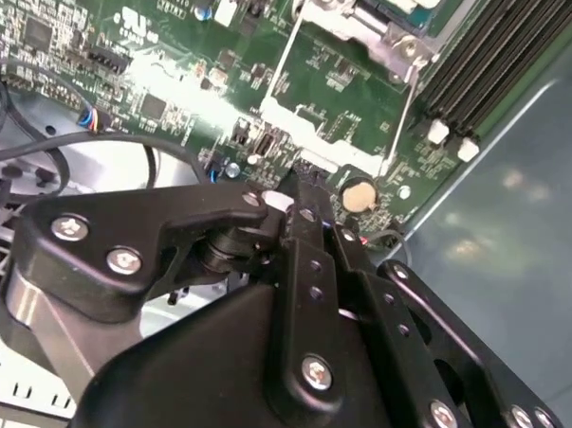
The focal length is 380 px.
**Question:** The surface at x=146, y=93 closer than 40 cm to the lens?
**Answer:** Yes.

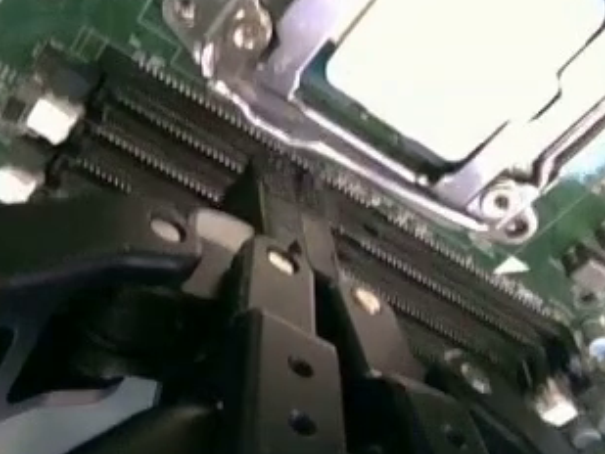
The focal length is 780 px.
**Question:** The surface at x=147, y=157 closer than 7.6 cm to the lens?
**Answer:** No.

